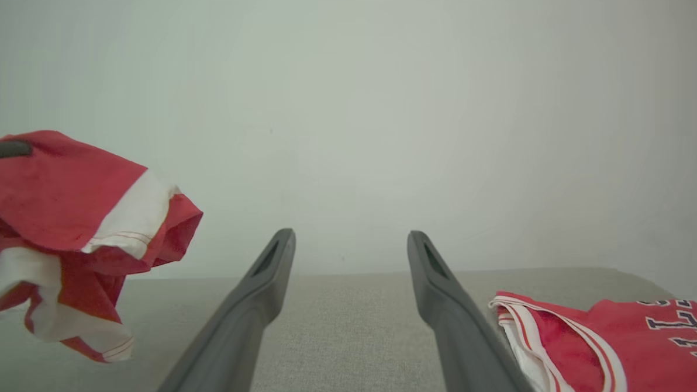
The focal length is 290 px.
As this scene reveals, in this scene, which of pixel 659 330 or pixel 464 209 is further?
pixel 464 209

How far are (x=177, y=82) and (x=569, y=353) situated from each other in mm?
818

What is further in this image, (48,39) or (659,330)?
(48,39)

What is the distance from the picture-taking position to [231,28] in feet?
1.987

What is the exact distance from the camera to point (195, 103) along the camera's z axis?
0.662m

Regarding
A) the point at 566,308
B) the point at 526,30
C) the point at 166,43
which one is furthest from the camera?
the point at 166,43

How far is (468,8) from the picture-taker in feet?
1.748

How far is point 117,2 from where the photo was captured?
24.39 inches

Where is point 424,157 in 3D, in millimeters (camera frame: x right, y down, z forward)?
(165, -84, 624)

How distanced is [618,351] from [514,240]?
45.6cm

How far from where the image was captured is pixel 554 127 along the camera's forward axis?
22.37 inches

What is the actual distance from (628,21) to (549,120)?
214 millimetres

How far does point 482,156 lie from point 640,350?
17.33 inches

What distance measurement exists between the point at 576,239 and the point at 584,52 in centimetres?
39.3

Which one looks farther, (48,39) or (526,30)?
(48,39)

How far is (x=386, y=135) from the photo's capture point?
0.623m

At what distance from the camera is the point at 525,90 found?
0.556 metres

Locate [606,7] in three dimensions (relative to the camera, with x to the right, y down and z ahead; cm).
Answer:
(47.1, -34.5, 48.9)

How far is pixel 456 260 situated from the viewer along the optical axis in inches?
27.02

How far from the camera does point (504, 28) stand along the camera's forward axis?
0.532 meters

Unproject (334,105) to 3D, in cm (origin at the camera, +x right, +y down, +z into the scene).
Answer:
(-3.1, -19.6, 62.1)

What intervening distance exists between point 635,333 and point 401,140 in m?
0.473

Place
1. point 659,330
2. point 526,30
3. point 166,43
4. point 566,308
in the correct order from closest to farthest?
1. point 659,330
2. point 566,308
3. point 526,30
4. point 166,43
